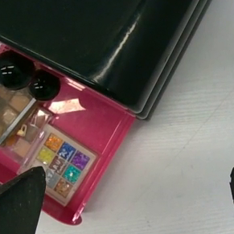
The distance from the camera to the small brown palette located at <1, 112> comes out to 14.5 in.
The direct distance between the surface at <25, 123> and the black box located at <80, 3> works out to 8.2 in.
The camera depth at the multicoloured palette located at <62, 164> is 14.6 in.
